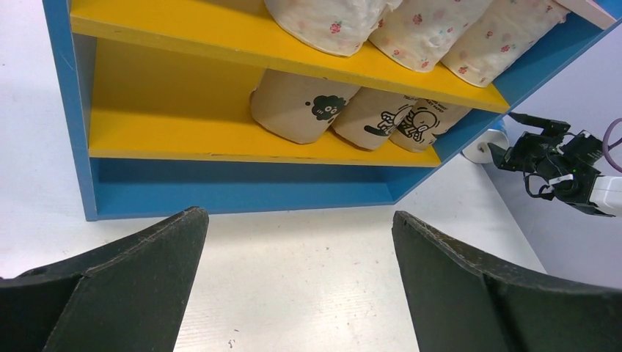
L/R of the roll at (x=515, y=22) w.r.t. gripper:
Right
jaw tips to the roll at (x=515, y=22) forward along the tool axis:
275 millimetres
